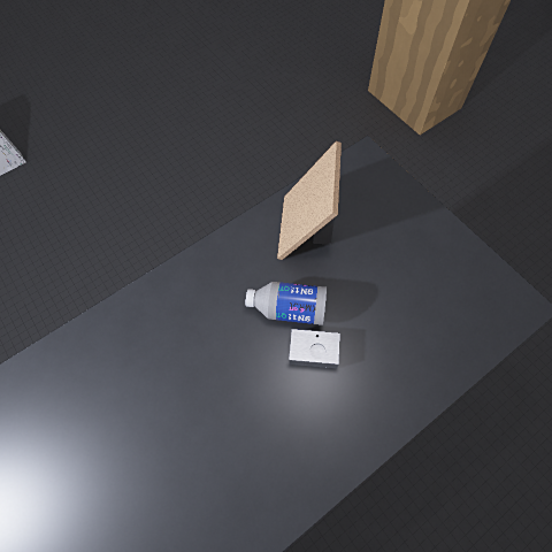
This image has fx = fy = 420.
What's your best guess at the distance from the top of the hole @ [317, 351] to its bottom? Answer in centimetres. 0.6 centimetres
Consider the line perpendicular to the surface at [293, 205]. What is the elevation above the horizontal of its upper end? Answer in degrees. 29°
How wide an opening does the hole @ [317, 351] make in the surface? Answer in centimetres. 2.6 centimetres
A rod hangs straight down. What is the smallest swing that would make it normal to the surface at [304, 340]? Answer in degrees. 1°
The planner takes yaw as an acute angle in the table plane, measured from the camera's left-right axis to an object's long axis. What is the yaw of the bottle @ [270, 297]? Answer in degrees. 8°
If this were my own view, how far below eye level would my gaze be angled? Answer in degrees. 65°
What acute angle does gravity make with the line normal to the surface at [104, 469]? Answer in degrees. 0°
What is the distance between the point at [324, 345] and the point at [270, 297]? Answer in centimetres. 11.7 centimetres
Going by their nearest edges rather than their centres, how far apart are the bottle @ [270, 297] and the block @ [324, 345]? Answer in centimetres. 1.3 centimetres
